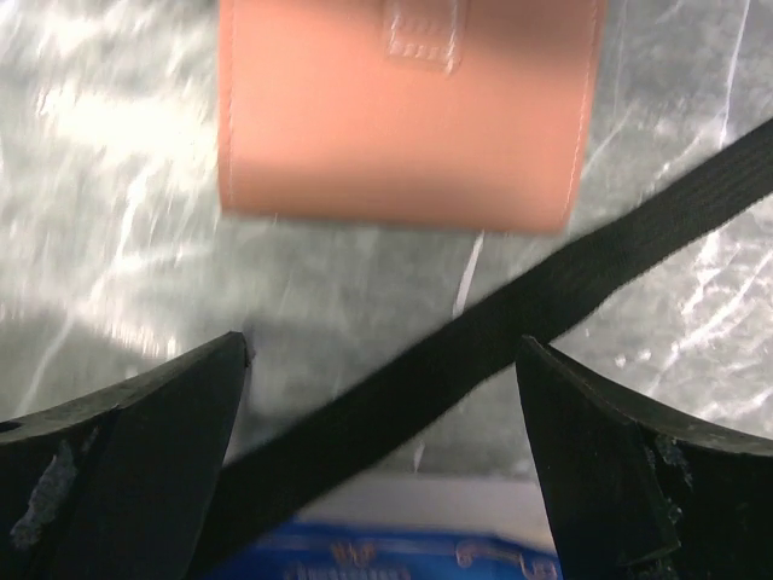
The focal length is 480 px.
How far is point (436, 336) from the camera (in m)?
0.166
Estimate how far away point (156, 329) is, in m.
0.149
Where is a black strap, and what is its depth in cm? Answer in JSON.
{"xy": [384, 410], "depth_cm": 16.7}
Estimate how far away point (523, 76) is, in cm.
13.3
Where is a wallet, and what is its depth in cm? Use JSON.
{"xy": [439, 114], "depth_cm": 13.1}
